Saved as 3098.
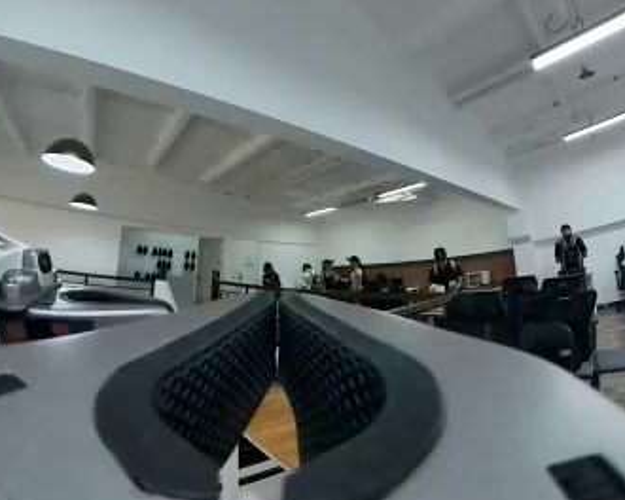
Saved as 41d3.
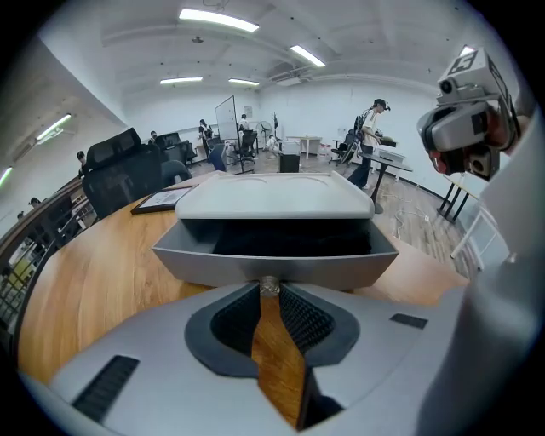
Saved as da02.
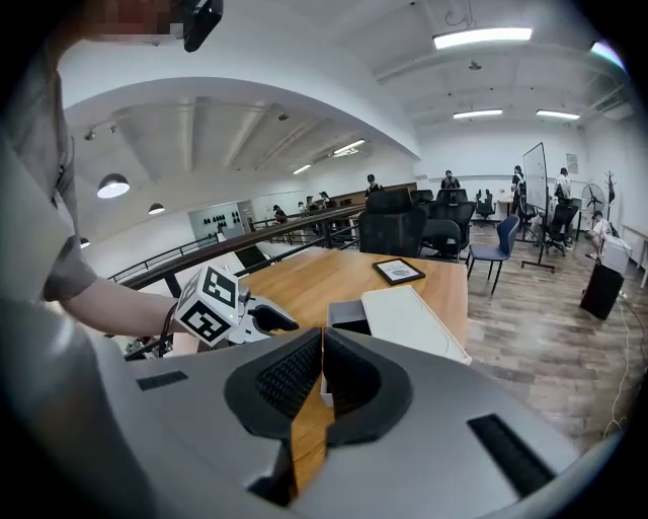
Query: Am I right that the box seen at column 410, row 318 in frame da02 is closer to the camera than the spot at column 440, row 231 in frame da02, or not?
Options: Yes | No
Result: Yes
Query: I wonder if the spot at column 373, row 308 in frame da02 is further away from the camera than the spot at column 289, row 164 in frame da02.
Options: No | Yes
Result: No
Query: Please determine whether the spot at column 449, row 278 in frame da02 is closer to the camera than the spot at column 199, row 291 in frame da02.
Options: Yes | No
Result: No
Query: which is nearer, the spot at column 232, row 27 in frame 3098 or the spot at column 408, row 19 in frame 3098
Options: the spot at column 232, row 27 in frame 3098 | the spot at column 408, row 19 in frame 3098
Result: the spot at column 232, row 27 in frame 3098
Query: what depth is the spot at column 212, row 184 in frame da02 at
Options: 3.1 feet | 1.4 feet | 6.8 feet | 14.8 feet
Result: 14.8 feet
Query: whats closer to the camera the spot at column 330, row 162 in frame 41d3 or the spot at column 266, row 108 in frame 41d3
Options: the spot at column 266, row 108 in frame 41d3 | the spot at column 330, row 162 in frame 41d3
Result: the spot at column 330, row 162 in frame 41d3
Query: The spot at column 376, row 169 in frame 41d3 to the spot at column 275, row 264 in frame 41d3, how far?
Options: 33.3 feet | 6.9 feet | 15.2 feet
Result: 15.2 feet
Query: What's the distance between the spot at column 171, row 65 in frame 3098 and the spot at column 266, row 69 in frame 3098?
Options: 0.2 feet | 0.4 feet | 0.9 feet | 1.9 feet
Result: 1.9 feet
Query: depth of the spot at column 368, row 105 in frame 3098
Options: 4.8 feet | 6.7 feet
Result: 6.7 feet
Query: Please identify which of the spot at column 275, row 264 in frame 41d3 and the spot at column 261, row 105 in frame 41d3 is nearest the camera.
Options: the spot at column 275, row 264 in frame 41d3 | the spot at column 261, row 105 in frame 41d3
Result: the spot at column 275, row 264 in frame 41d3
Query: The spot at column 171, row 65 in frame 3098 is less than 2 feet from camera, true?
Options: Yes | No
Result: No
